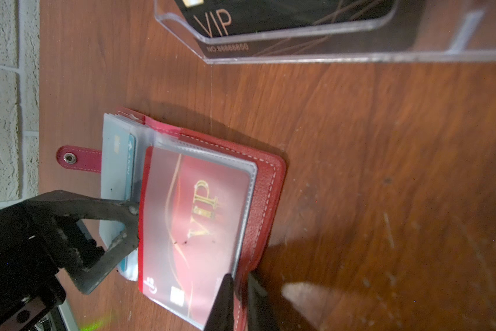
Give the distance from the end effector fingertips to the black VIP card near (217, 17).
10.8 cm
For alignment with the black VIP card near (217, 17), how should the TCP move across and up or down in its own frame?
0.7 cm to the left, 10.3 cm up
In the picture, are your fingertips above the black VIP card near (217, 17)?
no
